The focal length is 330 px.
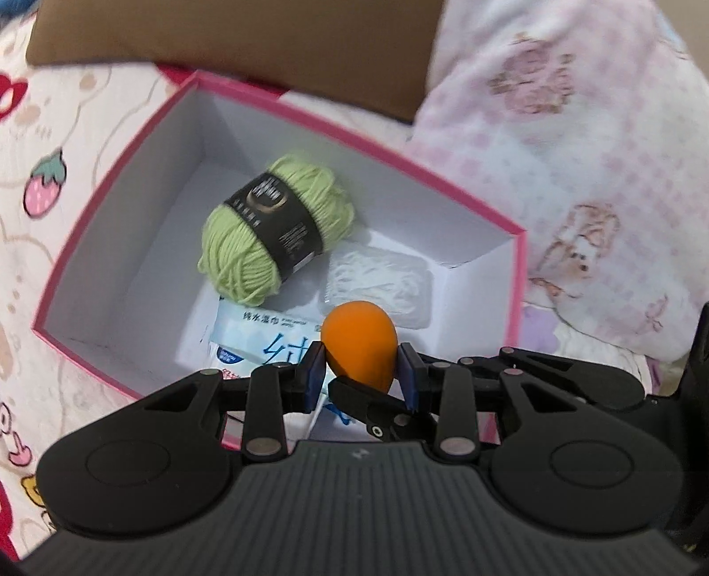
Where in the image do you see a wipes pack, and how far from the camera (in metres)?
(257, 341), 0.234 metres

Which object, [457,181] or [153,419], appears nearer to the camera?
[153,419]

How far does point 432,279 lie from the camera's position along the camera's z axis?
32.2 centimetres

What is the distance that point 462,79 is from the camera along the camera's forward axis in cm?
23.5

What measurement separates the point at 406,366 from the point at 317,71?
298 millimetres

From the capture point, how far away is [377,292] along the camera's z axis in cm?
26.9

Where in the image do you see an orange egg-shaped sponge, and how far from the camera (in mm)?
(359, 341), 147 mm

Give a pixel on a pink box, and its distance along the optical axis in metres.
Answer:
(133, 146), 0.159 metres

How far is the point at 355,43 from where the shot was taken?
256 millimetres

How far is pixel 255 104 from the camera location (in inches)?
7.92

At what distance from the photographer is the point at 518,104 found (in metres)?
0.231

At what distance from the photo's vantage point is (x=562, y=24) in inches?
6.62

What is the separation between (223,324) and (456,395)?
0.649ft

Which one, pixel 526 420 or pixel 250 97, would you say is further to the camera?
pixel 250 97

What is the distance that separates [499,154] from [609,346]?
0.373 metres

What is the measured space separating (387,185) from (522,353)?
154 millimetres

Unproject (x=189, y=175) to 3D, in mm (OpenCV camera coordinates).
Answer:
(-152, -89, 263)

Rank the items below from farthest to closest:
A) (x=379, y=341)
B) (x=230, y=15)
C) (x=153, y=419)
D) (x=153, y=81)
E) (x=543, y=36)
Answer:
(x=153, y=81)
(x=230, y=15)
(x=543, y=36)
(x=379, y=341)
(x=153, y=419)

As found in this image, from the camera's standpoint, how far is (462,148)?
258 millimetres

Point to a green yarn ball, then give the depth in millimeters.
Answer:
[275,231], 209 millimeters

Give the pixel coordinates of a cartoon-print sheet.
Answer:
[44, 186]

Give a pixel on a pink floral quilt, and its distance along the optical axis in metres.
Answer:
(576,155), 0.242 metres

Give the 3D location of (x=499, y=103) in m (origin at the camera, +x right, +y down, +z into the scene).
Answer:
(0.120, -0.145, 0.236)
